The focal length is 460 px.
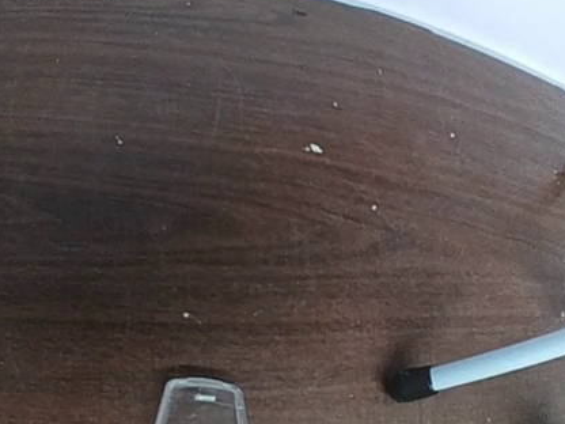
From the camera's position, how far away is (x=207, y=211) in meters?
0.26

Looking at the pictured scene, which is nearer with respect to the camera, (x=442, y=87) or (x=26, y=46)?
(x=26, y=46)

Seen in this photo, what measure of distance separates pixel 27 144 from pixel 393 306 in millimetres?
242

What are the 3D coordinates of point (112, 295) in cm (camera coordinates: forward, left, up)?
(21.9, 8.7, -4.2)

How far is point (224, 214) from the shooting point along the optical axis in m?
0.26

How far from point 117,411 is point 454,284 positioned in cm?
23.0

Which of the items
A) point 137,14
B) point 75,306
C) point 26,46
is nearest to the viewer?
point 75,306

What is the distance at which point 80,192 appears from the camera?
0.775ft

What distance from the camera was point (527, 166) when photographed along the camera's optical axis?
39.5 cm

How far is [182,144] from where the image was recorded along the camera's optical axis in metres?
0.27

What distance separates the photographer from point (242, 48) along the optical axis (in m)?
0.33

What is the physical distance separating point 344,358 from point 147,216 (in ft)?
0.45

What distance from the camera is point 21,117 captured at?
24.2 cm

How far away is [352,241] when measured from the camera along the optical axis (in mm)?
285

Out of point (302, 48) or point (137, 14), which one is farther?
point (302, 48)

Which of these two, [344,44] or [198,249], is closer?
[198,249]

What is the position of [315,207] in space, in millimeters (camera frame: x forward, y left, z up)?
(286, -21, 3)

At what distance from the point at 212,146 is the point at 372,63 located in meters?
0.17

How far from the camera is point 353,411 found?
0.24 metres

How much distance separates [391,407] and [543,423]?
0.479 ft

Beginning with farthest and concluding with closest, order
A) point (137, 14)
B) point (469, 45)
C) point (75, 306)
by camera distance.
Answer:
point (469, 45) > point (137, 14) > point (75, 306)

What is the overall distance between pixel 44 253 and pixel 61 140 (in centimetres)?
7.1

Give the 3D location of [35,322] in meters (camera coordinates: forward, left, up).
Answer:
(0.199, 0.122, -0.053)
